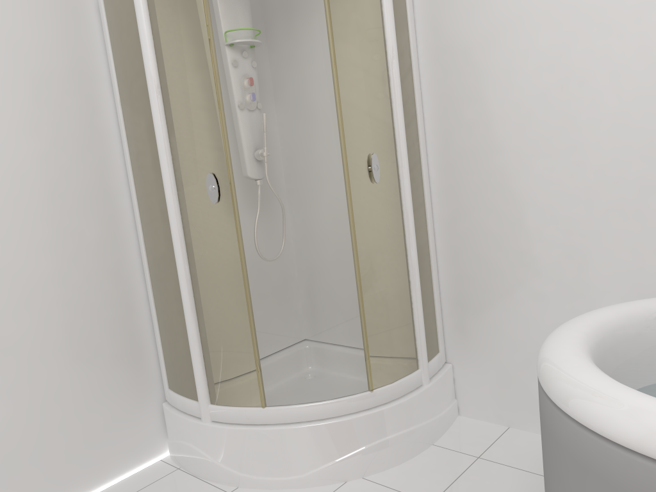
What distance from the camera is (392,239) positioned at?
214cm

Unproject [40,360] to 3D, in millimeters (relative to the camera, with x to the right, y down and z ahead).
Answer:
(-1045, 418, 2065)

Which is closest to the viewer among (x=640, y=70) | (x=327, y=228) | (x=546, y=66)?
(x=640, y=70)

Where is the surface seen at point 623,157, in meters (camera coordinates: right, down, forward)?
(0.97, -0.29, 1.87)

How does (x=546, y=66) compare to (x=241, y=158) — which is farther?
(x=241, y=158)

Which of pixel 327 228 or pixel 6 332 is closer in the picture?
pixel 6 332

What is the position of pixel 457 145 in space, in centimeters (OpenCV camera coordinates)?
(51, -40, 225)

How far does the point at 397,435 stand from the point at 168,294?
103 centimetres

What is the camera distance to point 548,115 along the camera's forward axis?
1999mm

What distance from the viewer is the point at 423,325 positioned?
225 centimetres

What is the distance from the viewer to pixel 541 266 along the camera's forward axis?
6.96 feet

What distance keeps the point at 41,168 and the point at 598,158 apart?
196 centimetres

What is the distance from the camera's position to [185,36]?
1916 millimetres

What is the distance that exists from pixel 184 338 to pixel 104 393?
0.41 meters

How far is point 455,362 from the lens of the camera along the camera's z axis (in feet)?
8.06

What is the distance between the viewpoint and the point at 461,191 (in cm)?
228

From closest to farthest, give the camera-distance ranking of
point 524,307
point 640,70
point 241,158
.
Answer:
point 640,70, point 524,307, point 241,158

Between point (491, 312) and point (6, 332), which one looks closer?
point (6, 332)

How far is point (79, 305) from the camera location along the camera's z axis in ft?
7.11

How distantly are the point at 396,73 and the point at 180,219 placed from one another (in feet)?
3.13

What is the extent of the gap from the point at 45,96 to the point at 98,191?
1.27 feet

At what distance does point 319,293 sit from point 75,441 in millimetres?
1288

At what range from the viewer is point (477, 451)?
219cm
